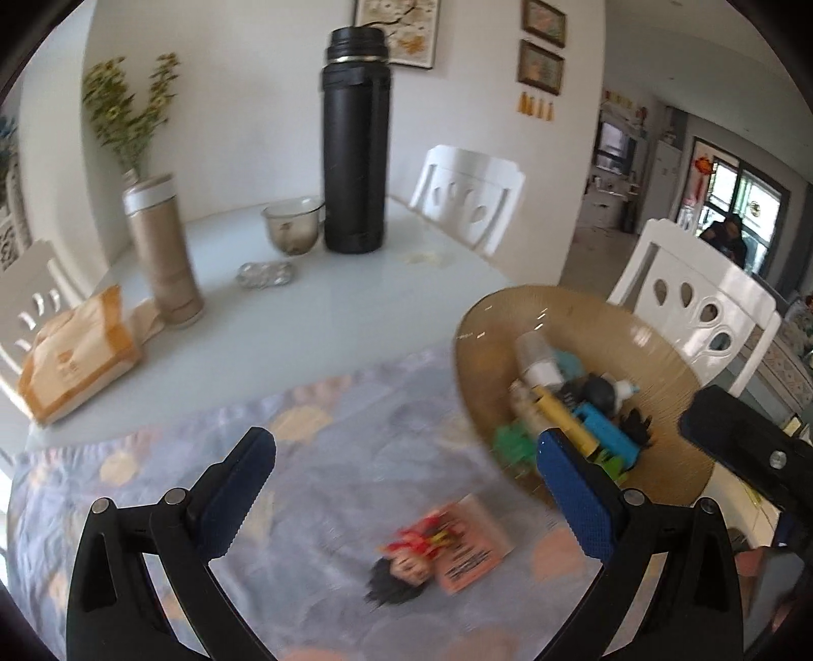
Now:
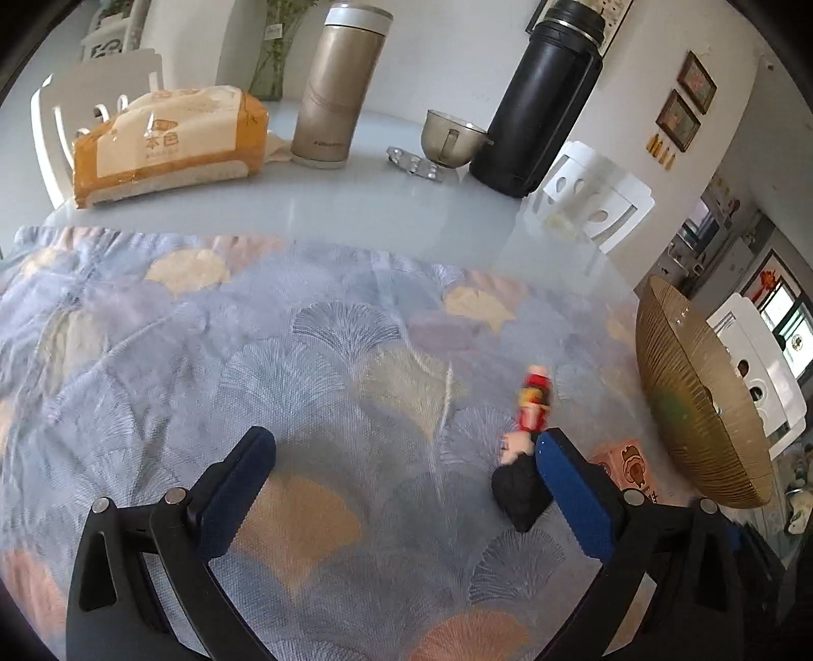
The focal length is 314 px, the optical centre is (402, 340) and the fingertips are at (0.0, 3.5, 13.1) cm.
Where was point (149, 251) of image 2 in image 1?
[95, 460]
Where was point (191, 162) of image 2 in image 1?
[95, 375]
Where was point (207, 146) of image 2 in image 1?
[97, 360]
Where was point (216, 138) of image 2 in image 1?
[100, 353]
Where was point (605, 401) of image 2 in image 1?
[437, 464]
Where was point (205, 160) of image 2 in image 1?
[102, 370]
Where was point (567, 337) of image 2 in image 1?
[394, 411]
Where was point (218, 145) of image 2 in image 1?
[104, 357]
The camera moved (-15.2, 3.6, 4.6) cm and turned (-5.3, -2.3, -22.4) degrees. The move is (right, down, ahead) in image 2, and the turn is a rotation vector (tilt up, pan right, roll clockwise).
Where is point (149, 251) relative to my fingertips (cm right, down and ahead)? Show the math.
Same point in image 1: (95, 460)
Lens distortion: too large to triangulate
Estimated depth ≈ 15.0 cm
Right of the camera ≈ -16.7 cm
Down from the camera ≈ -5.8 cm
Offset = (right, down, depth) - fingertips = (-16.7, -5.8, 15.0) - (0.0, 3.5, 13.1) = (-16.7, -9.3, 1.9) cm
Between the fingers? no
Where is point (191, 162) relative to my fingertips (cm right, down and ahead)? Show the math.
Same point in image 1: (95, 375)
Lens distortion: too large to triangulate
Estimated depth ≈ 19.2 cm
Right of the camera ≈ -18.3 cm
Down from the camera ≈ -15.4 cm
Offset = (right, down, depth) - fingertips = (-18.3, -15.4, 19.2) - (0.0, 3.5, 13.1) = (-18.3, -18.9, 6.1) cm
Between the fingers? no
